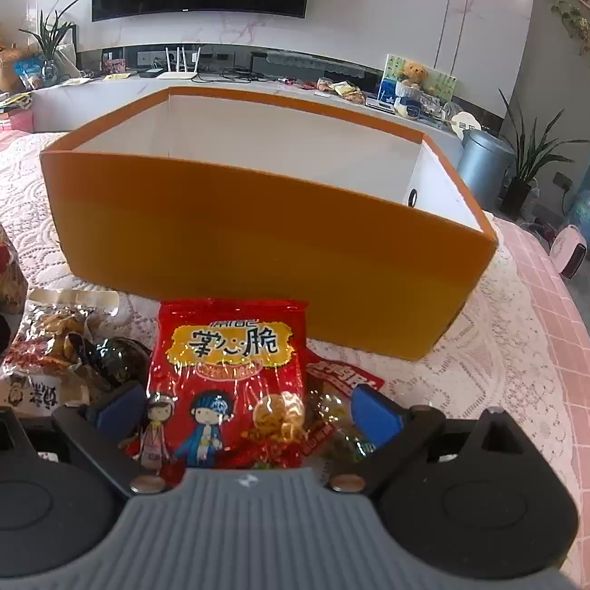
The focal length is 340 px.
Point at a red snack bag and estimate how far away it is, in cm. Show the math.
Position in the image: (227, 376)
Edge pixels: (148, 385), (304, 386)
Span in the image = sqrt((304 - 148)^2 + (386 - 385)^2) = 156 px
Real span ≈ 7.6 cm
Distance from the camera = focal length * real span / span in the image = 340 * 7.6 / 156 = 16.6 cm
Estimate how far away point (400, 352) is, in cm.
23.4
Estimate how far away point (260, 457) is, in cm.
13.1
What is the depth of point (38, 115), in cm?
159.8
